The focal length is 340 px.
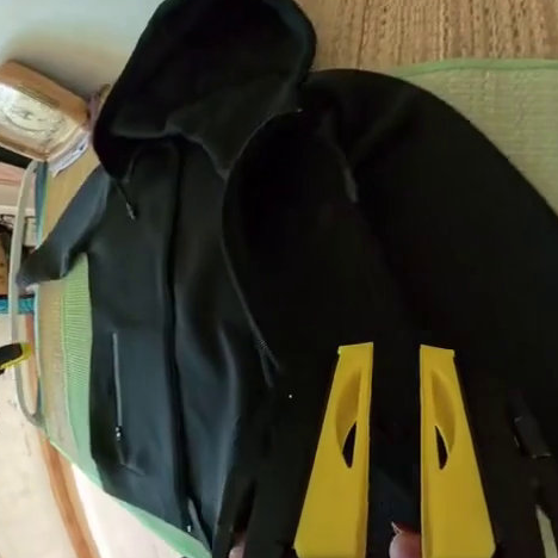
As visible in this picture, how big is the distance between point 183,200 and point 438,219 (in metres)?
0.312

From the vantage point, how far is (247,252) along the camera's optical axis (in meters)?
0.262

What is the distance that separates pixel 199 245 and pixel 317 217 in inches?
7.03

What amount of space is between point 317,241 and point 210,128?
0.671ft

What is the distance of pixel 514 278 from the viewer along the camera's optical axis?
206mm

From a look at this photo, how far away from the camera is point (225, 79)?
38.7 cm

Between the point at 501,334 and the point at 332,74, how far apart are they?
0.280m

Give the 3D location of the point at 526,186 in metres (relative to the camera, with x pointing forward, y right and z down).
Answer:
(0.210, 0.181, -0.083)

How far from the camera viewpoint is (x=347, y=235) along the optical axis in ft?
0.850

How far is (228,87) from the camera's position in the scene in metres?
0.379

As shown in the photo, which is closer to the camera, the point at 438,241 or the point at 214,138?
the point at 438,241

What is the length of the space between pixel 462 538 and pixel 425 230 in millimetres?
235

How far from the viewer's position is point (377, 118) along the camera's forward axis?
0.276m

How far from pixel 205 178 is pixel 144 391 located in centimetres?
30.2

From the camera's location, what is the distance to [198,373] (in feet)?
1.306

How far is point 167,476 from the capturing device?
0.432m

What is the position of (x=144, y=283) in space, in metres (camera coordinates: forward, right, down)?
(0.473, -0.189, -0.001)

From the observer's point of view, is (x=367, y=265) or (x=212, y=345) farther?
(x=212, y=345)

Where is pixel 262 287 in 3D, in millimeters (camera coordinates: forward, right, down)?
(258, -12, 6)

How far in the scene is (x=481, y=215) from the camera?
0.225m
